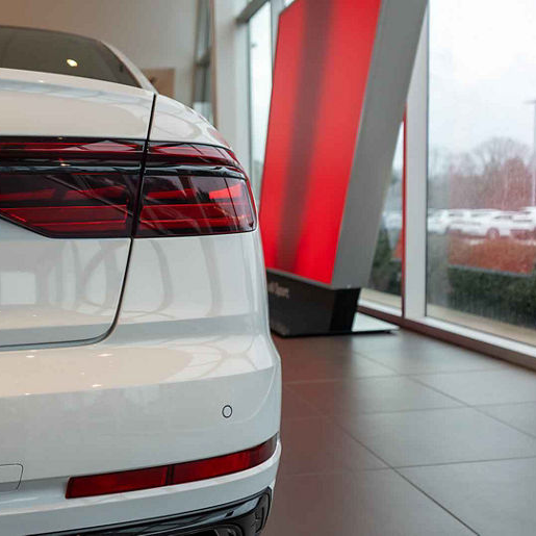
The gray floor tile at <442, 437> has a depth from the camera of 2.9 m.
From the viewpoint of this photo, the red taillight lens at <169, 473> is 1.5 m away.
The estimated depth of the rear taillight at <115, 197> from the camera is 1.5 m.
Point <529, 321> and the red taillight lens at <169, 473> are 3.1 m apart.
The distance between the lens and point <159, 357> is 1.5 m.
